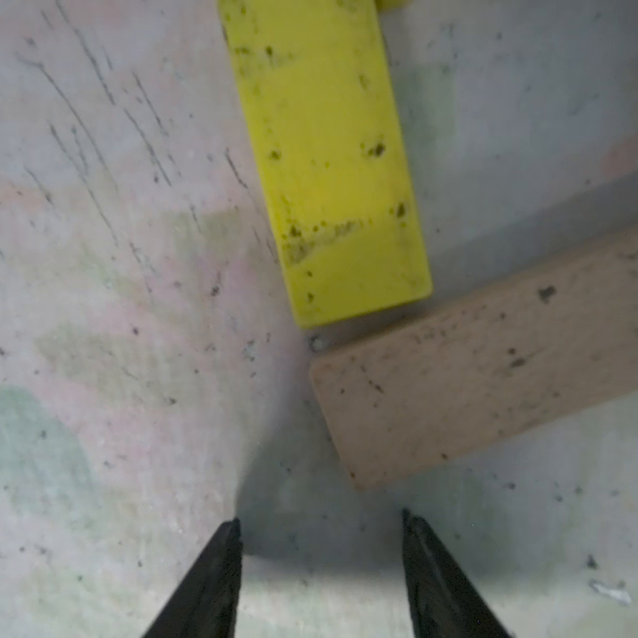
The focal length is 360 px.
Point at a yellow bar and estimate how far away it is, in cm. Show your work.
Location: (327, 155)
Edge pixels: (257, 165), (399, 131)
Span in the image = √((399 - 257)² + (165 - 131)²) = 146 px
True span ≈ 2.9 cm
Depth = focal length · true span / span in the image = 360 · 2.9 / 146 = 7.2 cm
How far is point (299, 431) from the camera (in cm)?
9.5
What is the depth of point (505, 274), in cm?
8.5
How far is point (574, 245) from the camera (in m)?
0.08
